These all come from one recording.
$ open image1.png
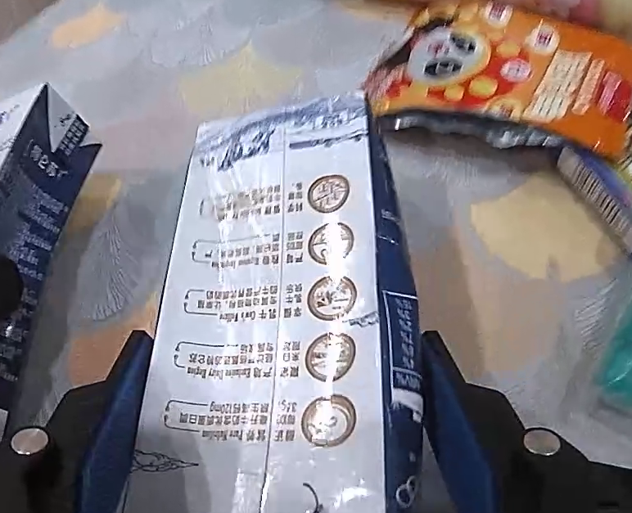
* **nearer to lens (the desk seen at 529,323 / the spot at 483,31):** desk seen at 529,323
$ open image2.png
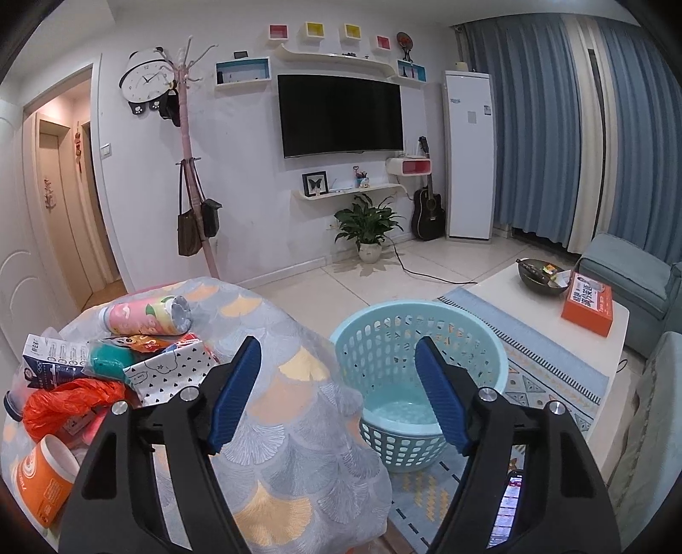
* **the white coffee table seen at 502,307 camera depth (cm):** 80.2
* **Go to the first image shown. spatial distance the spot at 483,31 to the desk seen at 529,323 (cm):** 12.1
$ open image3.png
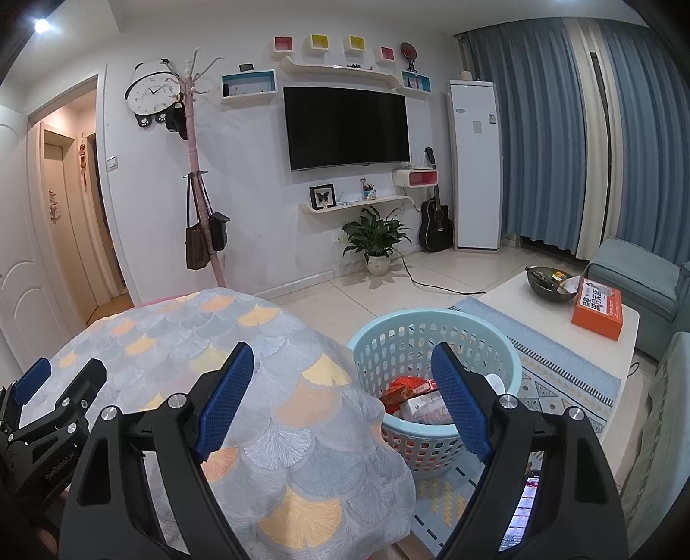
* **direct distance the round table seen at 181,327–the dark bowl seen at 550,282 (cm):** 117.7
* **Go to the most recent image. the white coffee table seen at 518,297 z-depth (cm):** 89.9
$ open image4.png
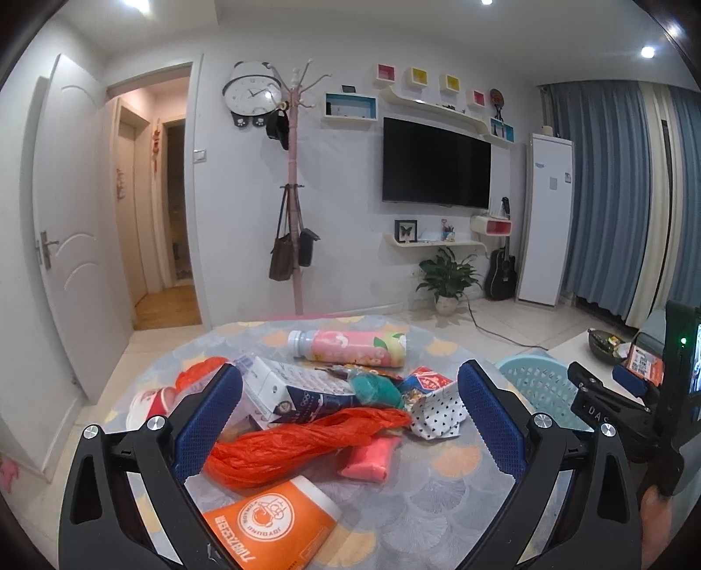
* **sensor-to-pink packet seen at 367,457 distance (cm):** 21.3
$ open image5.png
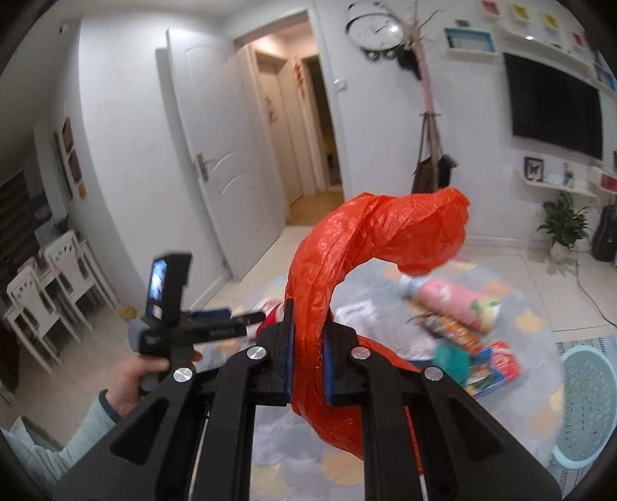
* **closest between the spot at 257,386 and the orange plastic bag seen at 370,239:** spot at 257,386
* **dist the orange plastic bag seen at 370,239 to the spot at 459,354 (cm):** 20.4
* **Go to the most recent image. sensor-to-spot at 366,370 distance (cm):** 6.7
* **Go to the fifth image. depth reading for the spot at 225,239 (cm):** 171.5
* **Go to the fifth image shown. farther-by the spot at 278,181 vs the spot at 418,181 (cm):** 118.9
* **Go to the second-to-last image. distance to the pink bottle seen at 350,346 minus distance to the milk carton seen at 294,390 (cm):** 16.5
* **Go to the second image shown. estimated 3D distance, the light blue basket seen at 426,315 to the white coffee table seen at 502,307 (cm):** 54.8
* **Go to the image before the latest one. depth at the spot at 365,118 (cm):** 157.0
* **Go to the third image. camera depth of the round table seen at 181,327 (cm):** 33.5
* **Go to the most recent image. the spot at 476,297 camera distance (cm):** 26.9
